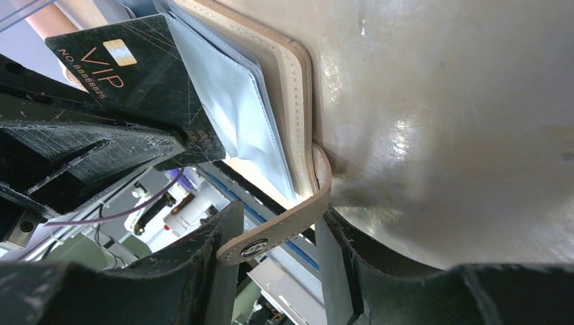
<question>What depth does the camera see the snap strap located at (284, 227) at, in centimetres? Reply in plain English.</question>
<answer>In camera coordinates, the snap strap located at (284, 227) has a depth of 9.8 centimeters.</answer>
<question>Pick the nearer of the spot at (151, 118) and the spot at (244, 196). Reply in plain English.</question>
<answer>Between the spot at (244, 196) and the spot at (151, 118), the nearer to the camera turns out to be the spot at (151, 118).</answer>
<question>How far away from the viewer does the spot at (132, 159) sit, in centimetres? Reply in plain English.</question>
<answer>The spot at (132, 159) sits 15.5 centimeters from the camera.</answer>
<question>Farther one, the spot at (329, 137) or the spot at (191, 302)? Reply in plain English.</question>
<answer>In terms of distance to the camera, between the spot at (329, 137) and the spot at (191, 302) the larger belongs to the spot at (329, 137).</answer>
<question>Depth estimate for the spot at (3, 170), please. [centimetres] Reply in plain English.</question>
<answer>From where the picture was taken, the spot at (3, 170) is about 13.7 centimeters away.</answer>
